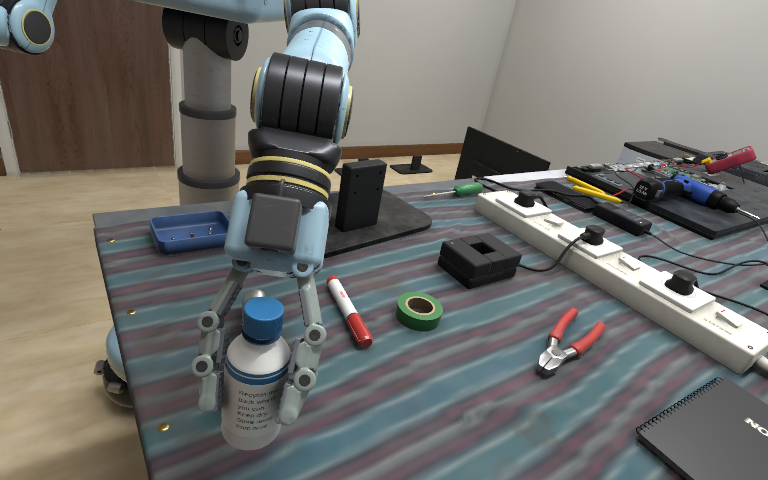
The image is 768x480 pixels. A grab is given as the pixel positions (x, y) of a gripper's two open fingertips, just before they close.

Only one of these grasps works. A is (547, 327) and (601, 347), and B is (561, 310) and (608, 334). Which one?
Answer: A

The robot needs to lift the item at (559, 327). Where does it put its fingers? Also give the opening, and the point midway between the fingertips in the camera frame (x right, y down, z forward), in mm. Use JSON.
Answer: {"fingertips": [[541, 331], [592, 359]], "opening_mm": 71, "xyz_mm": [247, 143, 614]}

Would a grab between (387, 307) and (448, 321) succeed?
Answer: Yes

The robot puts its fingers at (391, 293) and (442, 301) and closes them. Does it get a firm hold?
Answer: No

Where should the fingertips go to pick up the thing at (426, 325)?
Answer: [[388, 306], [447, 322]]

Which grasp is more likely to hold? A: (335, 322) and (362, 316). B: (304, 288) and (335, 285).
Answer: A

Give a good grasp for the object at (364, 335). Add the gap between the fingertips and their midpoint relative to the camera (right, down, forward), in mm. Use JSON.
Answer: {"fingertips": [[322, 311], [367, 311]], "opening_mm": 59, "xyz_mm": [-51, 94, 598]}

